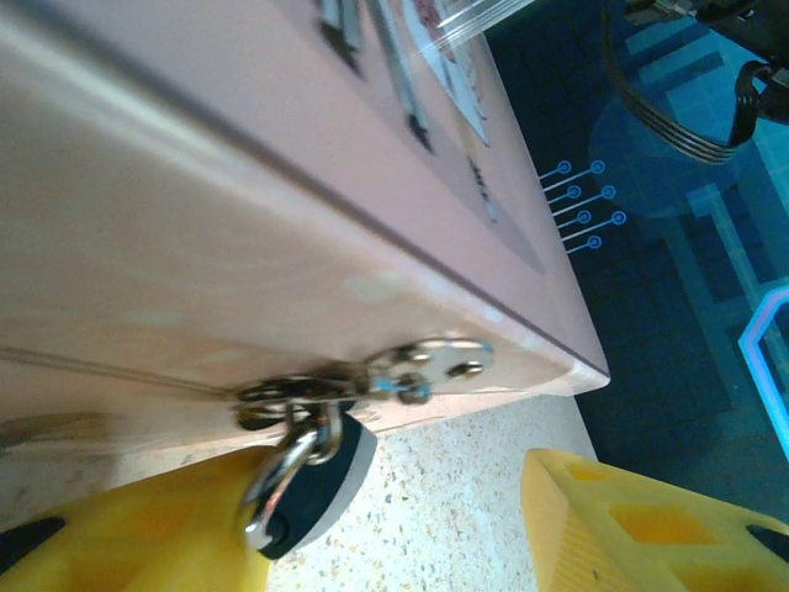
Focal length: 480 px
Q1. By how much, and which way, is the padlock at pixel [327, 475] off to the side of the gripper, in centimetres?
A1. left 1.3

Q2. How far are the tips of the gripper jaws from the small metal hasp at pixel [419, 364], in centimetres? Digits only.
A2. 3.1

